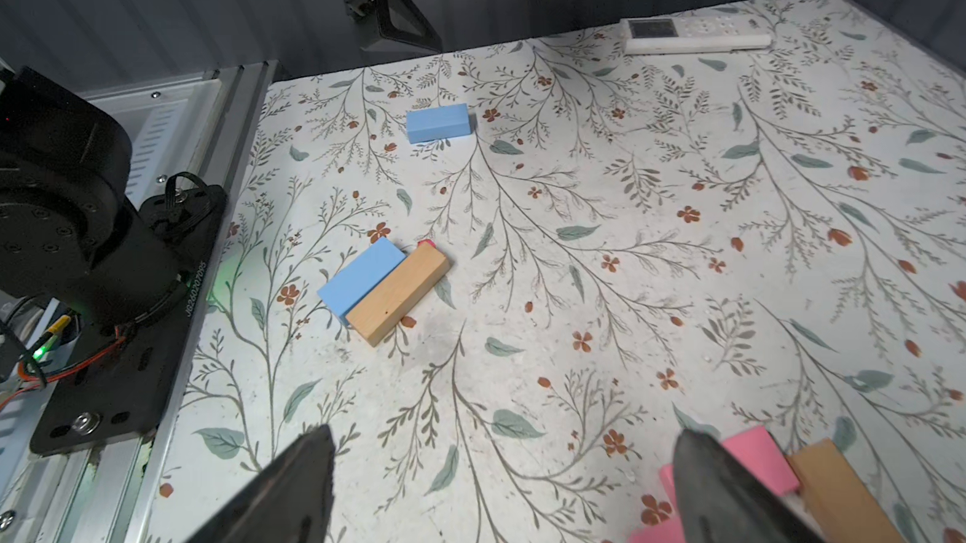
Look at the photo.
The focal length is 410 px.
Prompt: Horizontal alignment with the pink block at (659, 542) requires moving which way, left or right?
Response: Confirmed: right.

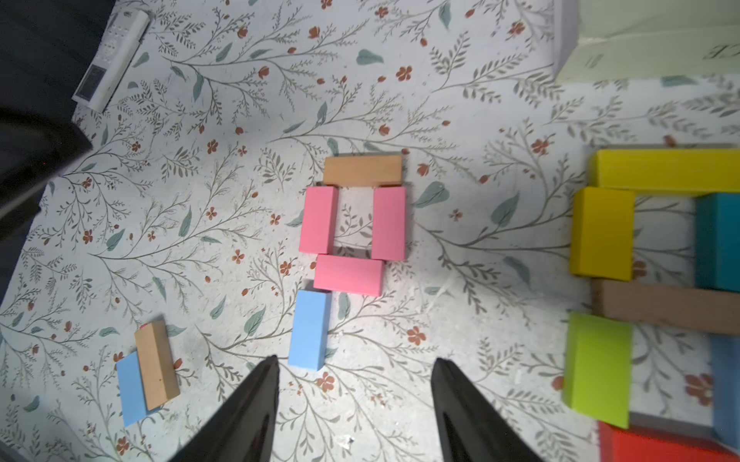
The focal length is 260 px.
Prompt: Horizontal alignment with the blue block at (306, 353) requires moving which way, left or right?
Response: Confirmed: left.

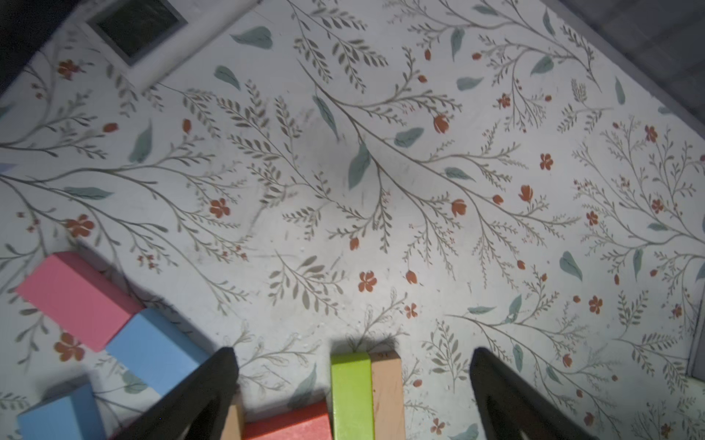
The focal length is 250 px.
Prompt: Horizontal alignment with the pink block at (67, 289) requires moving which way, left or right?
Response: Confirmed: left.

